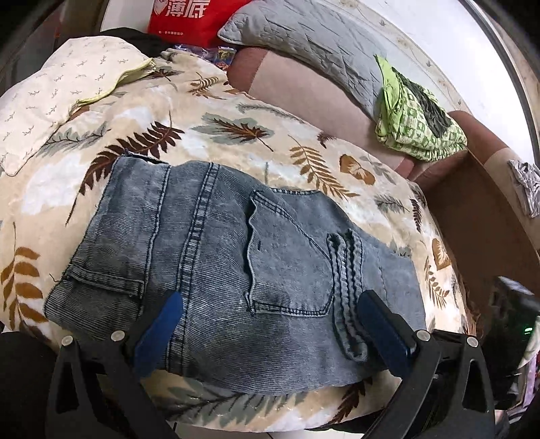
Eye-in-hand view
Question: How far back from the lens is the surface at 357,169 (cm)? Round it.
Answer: Roughly 49 cm from the viewpoint.

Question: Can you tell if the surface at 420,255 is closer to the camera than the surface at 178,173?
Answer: Nope.

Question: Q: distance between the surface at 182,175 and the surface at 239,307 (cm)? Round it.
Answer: ~12 cm

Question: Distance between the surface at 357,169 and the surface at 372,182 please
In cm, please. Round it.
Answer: roughly 6 cm

